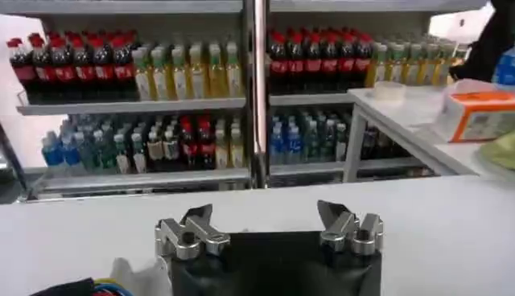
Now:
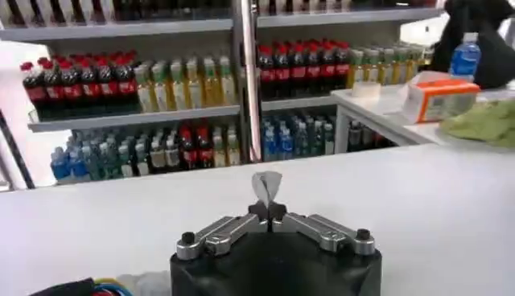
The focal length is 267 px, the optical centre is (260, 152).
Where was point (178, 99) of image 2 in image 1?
[179, 87]
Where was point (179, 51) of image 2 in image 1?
[183, 34]
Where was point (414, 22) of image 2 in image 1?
[447, 14]
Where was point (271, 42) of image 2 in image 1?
[285, 28]
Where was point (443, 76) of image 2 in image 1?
[487, 86]
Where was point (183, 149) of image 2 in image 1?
[182, 141]
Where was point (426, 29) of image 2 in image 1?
[461, 23]
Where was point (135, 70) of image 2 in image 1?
[133, 53]
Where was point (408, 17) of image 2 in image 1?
[442, 8]
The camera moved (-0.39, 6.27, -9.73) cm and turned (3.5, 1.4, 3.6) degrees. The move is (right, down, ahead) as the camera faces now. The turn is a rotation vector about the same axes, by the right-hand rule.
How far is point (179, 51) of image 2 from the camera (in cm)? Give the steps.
In image 1: (183, 34)
Lens distortion: small
Corrected for the turn = (183, 34) rotated by (-3.5, -1.4, -3.6) degrees = (171, 57)
Shift in x = 171 − 179 = -8 px, too small to triangulate
Estimated depth ≈ 140.2 cm
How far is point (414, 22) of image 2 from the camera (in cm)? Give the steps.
In image 1: (447, 14)
Lens distortion: small
Corrected for the turn = (447, 14) rotated by (-3.5, -1.4, -3.6) degrees = (424, 25)
Shift in x = 424 − 414 = 10 px
Pixels from centre = 424 − 260 = 164 px
Depth = (focal length × move right − pixels from centre × move ahead) / shift = (267 × (-0.39) − 164 × (-9.73)) / 10 = (-104.13 − (-1595.72)) / 10 = 1491.59 / 10 = 149.2 cm
